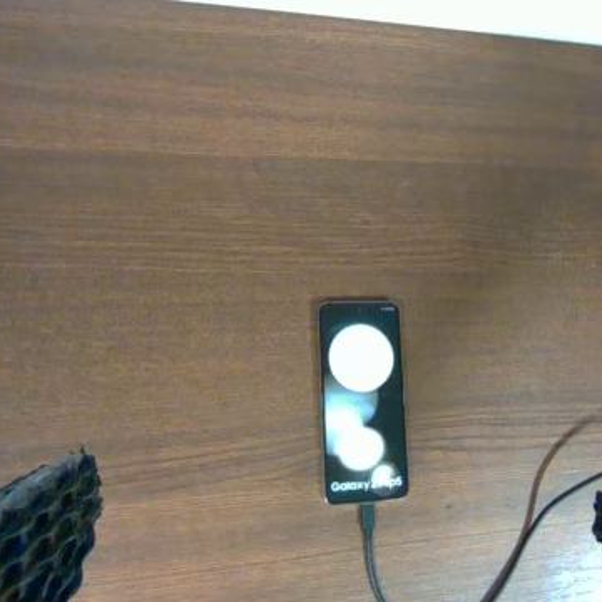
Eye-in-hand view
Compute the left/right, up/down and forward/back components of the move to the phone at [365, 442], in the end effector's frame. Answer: 0.2 inches to the right; 9.1 inches down; 11.1 inches forward
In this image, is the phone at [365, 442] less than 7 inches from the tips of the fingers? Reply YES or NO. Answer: NO
